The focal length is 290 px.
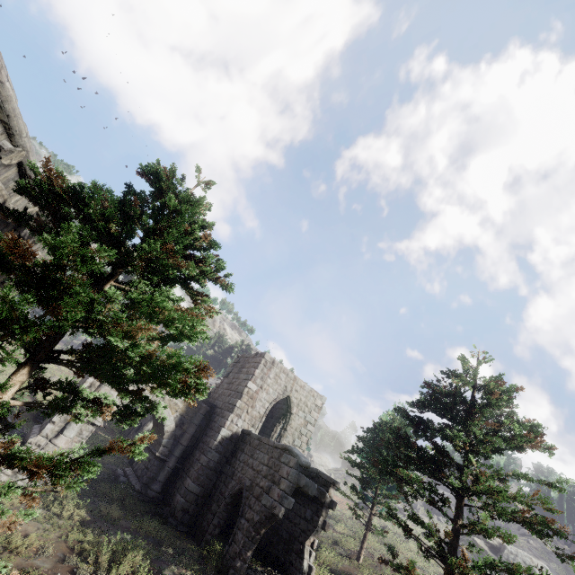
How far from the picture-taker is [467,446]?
9352mm

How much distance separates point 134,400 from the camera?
6.60 metres

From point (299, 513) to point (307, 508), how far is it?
554 mm

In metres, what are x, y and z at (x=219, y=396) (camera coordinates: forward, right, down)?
(19.67, -4.64, 7.47)

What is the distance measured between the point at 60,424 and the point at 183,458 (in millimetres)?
6835

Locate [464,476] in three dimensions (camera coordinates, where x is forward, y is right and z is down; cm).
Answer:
(934, 576, 614)

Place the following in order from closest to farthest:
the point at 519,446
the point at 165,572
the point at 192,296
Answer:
the point at 192,296
the point at 165,572
the point at 519,446

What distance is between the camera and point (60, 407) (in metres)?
5.45

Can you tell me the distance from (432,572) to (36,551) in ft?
83.2

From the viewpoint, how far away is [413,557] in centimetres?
2367

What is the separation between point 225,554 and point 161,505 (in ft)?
19.0

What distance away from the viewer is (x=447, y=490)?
71.9m

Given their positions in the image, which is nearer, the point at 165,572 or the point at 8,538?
the point at 8,538

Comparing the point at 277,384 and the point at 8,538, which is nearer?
the point at 8,538

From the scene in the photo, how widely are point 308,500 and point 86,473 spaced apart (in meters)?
13.0

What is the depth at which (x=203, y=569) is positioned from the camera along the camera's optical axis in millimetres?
11148

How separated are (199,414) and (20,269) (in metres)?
16.0

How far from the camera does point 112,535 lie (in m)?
11.1

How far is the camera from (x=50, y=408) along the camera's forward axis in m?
5.39

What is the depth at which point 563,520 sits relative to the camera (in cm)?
5209

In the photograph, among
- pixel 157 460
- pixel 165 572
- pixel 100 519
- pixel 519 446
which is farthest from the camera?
pixel 157 460

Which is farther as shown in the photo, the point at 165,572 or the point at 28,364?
the point at 165,572

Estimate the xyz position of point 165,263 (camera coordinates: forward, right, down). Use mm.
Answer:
(5613, -2377, -465)
